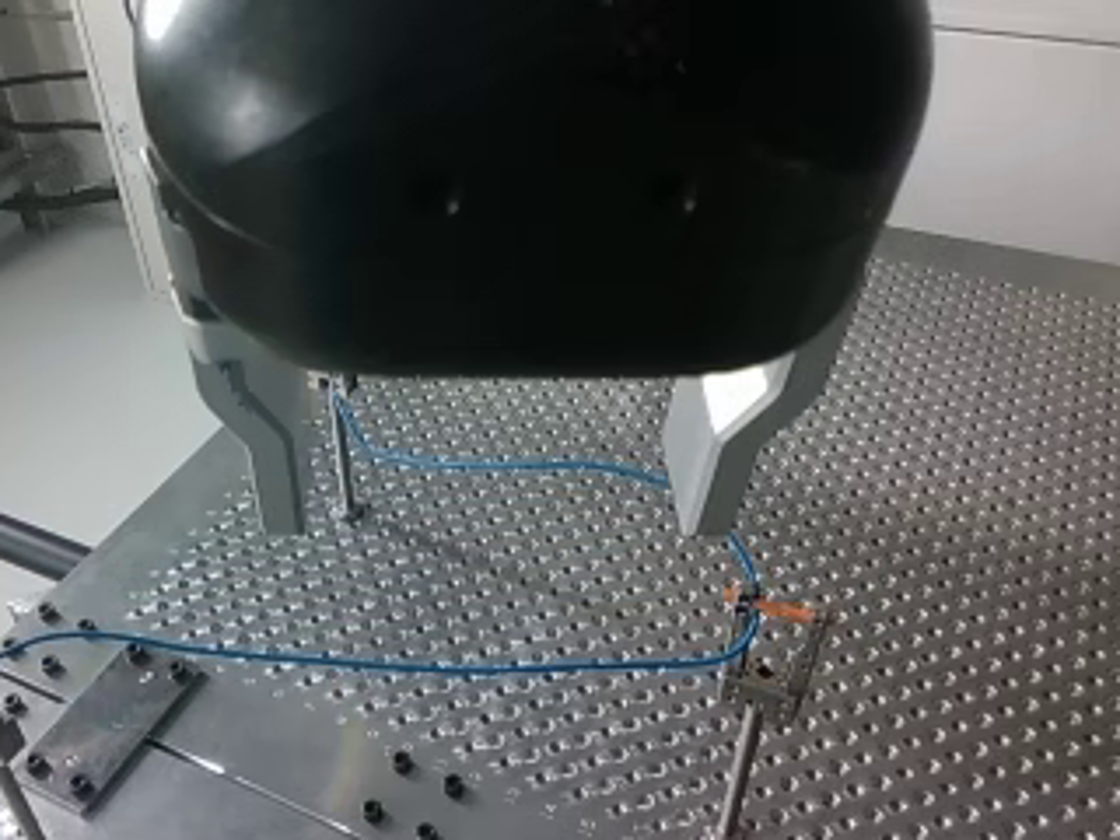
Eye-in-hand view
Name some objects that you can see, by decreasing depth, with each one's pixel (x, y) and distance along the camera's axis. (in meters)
metal mounting plate: [96, 740]; 0.568 m
metal post with clip: [764, 698]; 0.428 m

